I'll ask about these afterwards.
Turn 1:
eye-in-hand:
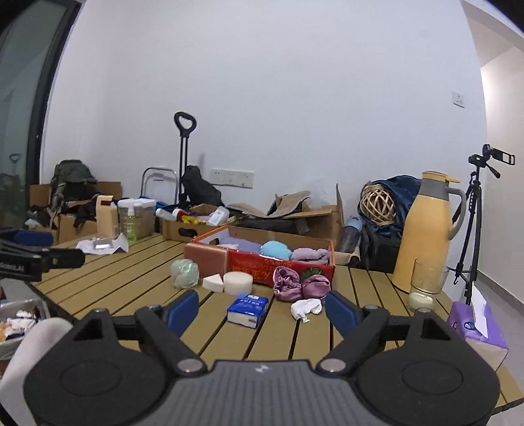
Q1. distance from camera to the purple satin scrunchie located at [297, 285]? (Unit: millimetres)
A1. 460 mm

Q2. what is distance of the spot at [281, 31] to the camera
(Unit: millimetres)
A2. 1041 mm

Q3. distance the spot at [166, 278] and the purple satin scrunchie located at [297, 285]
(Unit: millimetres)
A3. 280 mm

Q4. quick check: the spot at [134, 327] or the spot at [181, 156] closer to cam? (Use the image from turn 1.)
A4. The spot at [134, 327]

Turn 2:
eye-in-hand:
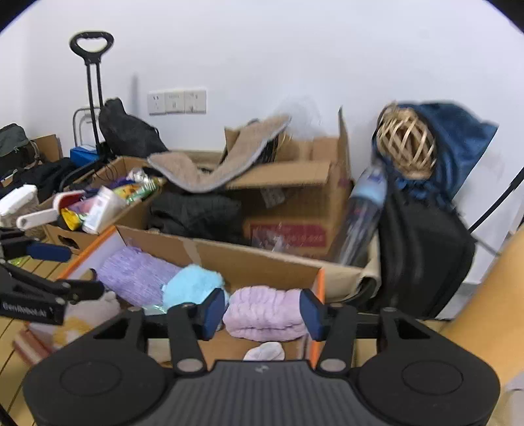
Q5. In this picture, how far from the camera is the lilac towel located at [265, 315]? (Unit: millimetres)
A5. 261 mm

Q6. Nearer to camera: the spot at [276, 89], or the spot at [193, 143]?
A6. The spot at [276, 89]

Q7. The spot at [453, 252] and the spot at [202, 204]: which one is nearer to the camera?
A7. The spot at [202, 204]

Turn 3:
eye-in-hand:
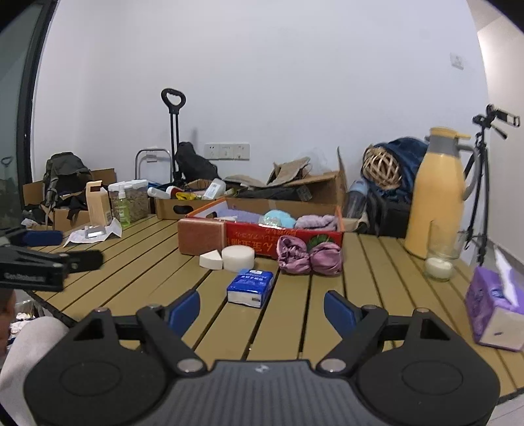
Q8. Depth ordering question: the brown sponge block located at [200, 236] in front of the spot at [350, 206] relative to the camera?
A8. Yes

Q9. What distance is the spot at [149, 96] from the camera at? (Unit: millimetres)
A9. 1193 mm

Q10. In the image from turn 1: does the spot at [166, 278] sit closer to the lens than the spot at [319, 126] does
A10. Yes

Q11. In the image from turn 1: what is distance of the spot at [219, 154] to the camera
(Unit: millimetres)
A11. 1294 mm

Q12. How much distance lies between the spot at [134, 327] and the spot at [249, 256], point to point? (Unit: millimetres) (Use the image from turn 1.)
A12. 430 mm

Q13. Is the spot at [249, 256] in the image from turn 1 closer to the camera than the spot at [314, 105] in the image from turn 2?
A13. Yes

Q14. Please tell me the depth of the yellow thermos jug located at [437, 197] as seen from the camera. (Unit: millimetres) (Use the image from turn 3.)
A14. 422 mm

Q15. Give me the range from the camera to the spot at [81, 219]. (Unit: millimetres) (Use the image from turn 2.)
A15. 345 mm

